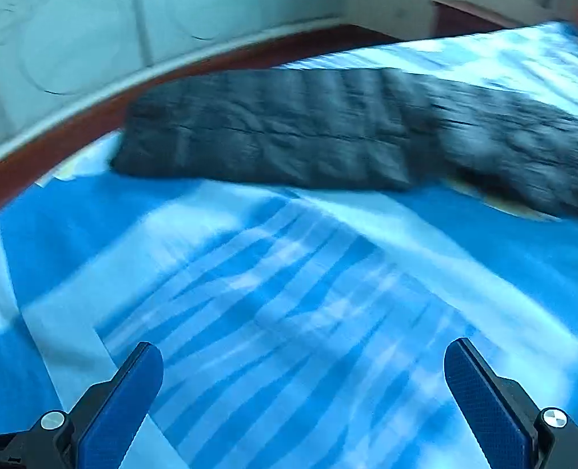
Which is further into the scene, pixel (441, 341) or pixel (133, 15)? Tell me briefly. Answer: Pixel (133, 15) sits farther back.
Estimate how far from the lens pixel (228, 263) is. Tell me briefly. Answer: That's 0.176 meters.
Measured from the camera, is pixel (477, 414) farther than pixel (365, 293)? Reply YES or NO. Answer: NO
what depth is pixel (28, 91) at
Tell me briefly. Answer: Somewhere near 1.053 meters.
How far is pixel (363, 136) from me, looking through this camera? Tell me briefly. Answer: Pixel (363, 136) sits about 0.241 meters away.
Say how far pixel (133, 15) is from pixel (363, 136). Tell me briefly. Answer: They're about 1.485 meters apart.
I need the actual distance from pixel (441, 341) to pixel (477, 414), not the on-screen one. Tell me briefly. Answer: Somewhere around 0.071 meters.
